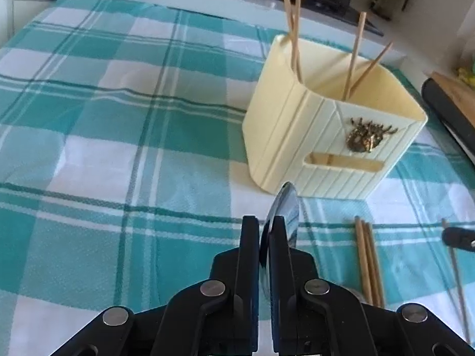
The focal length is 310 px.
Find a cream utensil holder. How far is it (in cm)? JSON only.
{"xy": [298, 128], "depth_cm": 27.0}
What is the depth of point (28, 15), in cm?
53.8
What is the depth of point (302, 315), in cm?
7.4
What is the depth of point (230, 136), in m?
0.369
